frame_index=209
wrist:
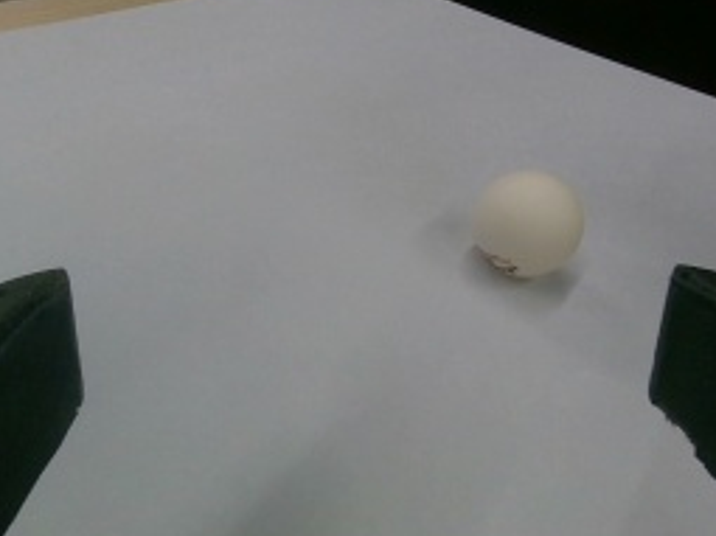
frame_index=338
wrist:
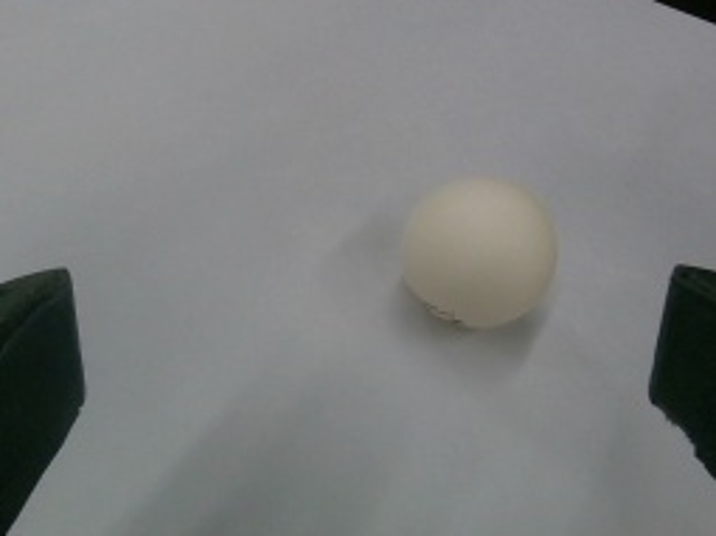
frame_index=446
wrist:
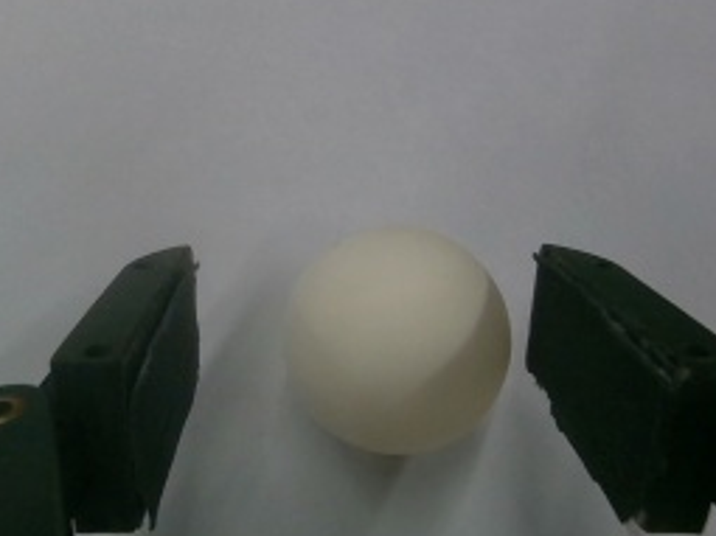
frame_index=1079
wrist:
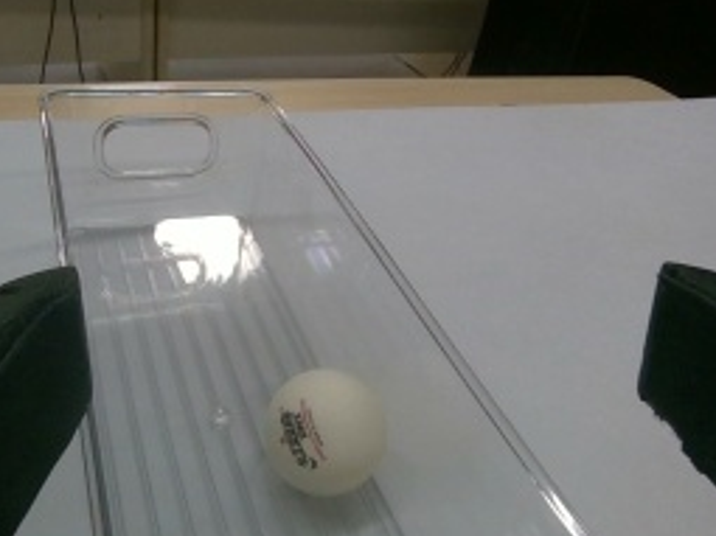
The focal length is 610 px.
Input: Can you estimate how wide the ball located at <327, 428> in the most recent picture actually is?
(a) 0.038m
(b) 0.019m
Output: (a)
